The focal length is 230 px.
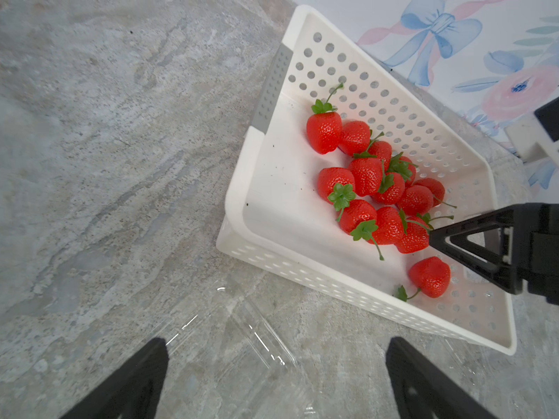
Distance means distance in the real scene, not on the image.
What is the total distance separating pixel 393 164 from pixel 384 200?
0.046m

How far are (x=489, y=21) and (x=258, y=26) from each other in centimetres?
39.0

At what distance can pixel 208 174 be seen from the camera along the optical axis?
0.210 metres

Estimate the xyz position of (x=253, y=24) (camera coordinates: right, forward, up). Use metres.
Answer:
(-0.032, 0.290, 0.212)

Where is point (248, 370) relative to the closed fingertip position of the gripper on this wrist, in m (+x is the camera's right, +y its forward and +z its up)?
(-0.024, 0.086, -0.066)

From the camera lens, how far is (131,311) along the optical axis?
158 mm

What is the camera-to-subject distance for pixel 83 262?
0.504 ft

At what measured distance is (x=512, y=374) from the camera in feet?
1.115

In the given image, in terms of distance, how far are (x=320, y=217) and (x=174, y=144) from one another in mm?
157

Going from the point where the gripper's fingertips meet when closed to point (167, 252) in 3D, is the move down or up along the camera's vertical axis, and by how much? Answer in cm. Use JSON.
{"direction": "up", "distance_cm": 2.1}

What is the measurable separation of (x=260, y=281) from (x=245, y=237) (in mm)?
88

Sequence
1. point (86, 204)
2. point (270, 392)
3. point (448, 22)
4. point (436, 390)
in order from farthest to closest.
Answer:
point (448, 22) → point (270, 392) → point (86, 204) → point (436, 390)

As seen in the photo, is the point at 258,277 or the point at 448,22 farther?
the point at 448,22

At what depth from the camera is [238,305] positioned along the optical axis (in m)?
0.191

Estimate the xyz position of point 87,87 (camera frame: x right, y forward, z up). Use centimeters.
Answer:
(-15.1, 18.5, 9.0)

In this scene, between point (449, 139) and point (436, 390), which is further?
point (449, 139)

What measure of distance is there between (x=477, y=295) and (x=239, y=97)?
334mm

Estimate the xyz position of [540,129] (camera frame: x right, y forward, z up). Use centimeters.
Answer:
(20.9, 18.9, 6.0)

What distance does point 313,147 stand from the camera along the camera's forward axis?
0.266 m

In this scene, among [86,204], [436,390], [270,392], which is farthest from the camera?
[270,392]

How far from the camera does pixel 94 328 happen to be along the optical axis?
14.7 cm

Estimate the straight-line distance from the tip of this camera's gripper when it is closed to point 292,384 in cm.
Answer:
13.1

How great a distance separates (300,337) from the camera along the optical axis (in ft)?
0.681

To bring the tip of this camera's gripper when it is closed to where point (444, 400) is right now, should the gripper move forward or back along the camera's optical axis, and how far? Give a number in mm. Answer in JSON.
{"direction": "back", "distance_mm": 32}

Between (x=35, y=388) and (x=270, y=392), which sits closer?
(x=35, y=388)

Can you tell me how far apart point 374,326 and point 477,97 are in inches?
21.43

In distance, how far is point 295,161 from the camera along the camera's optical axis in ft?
0.853
